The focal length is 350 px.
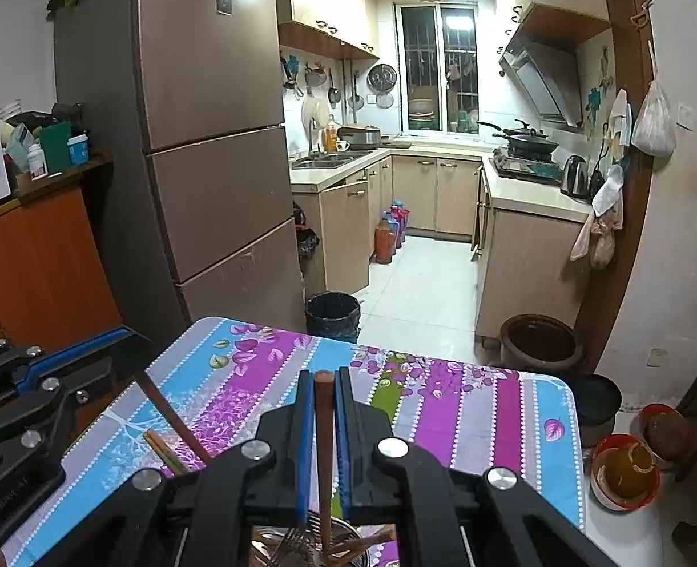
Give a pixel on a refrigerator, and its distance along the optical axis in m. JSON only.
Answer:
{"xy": [209, 137], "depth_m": 0.823}

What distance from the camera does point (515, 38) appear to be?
1.47 m

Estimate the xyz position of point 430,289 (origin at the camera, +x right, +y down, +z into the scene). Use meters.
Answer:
(0.547, 0.037, 2.289)

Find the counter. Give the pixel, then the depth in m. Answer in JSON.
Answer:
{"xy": [536, 198], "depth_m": 1.394}

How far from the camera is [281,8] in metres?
1.37

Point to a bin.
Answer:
[333, 315]

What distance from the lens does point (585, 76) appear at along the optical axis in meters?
1.30

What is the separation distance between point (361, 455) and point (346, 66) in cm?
349.9

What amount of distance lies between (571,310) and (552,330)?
16.8cm

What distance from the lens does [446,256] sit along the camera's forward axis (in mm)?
2729

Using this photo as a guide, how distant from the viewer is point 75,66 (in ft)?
2.21

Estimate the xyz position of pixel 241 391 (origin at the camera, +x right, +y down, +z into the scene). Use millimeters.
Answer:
(-177, 181, 547)

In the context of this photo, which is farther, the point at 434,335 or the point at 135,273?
the point at 434,335

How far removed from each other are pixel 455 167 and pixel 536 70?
3.836ft

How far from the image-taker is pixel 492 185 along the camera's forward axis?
5.182 ft

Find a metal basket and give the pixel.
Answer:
[306, 560]

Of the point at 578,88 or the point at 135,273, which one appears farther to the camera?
the point at 578,88

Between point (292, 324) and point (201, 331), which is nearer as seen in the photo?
point (201, 331)

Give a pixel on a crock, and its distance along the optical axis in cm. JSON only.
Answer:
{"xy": [543, 343], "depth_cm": 142.5}

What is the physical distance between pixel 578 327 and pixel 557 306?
0.517ft

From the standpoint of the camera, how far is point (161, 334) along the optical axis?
100.7 centimetres

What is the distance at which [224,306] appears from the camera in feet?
3.28
